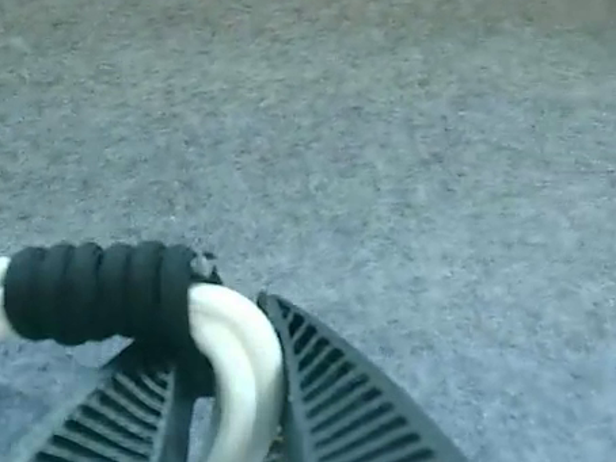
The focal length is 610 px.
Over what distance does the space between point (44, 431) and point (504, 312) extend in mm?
252

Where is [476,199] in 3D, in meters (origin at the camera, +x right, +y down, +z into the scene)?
(0.097, -0.018, 0.354)

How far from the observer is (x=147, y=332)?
0.362 feet

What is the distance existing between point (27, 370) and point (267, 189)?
15.2cm

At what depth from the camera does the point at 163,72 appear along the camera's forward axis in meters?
0.423

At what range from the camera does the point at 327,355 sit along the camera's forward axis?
0.362ft

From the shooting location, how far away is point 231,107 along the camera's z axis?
40.0 cm

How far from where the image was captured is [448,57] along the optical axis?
1.489 ft

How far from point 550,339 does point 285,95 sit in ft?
0.739

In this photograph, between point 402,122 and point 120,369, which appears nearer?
point 120,369

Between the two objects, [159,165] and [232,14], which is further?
[232,14]

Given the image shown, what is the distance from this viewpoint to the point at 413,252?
1.066 ft

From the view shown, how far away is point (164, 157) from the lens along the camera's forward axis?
0.362 metres

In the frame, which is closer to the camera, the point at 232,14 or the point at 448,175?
the point at 448,175

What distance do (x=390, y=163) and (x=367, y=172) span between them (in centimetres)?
1.8

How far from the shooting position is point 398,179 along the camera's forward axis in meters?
0.361

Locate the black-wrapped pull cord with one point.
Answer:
(102, 289)

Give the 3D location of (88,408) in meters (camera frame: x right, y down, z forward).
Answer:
(-0.034, 0.027, 0.095)
